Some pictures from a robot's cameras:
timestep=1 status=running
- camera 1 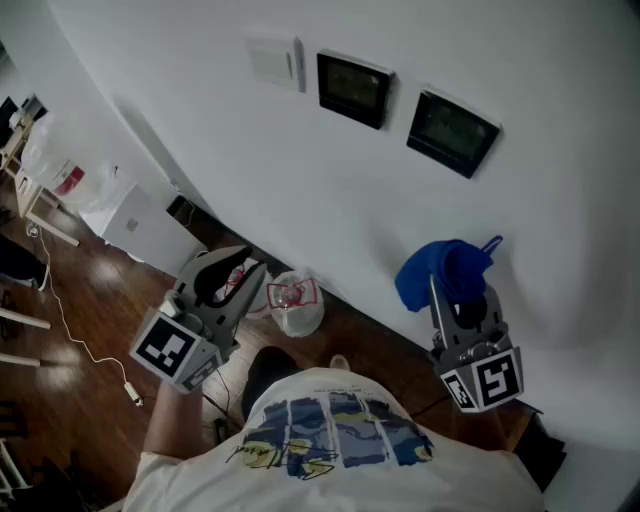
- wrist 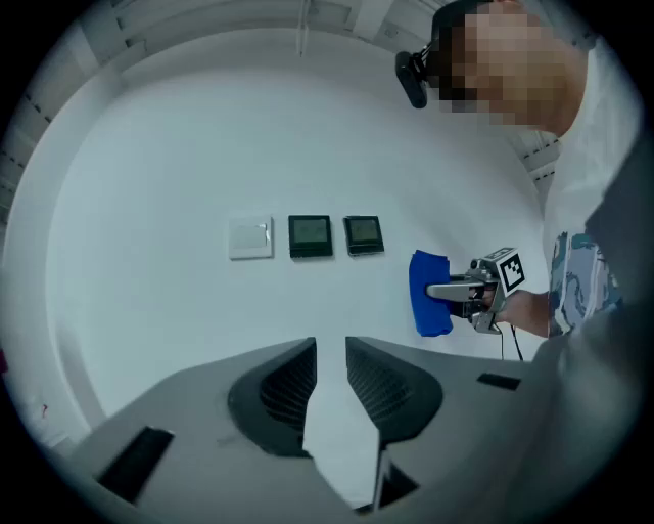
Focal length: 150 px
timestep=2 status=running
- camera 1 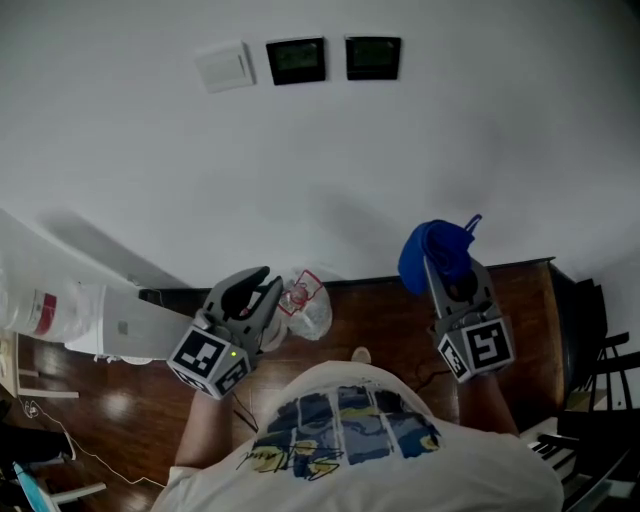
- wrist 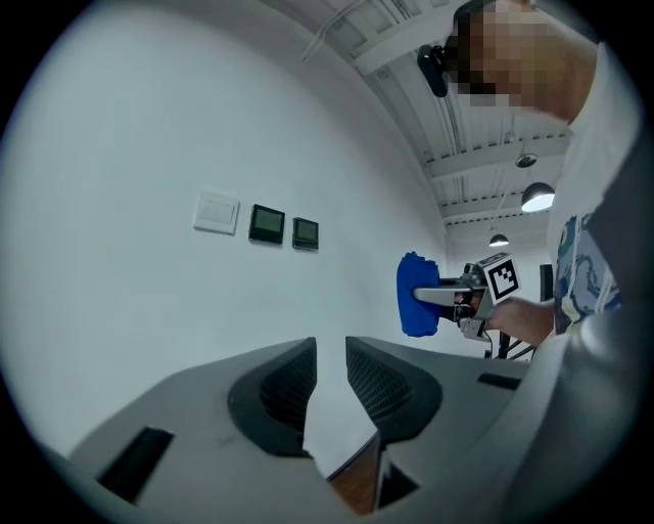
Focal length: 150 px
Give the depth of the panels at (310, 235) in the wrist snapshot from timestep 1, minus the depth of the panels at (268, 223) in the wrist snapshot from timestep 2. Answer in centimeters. -6.8 cm.
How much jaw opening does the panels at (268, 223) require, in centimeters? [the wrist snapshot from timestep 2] Approx. 8.6 cm.
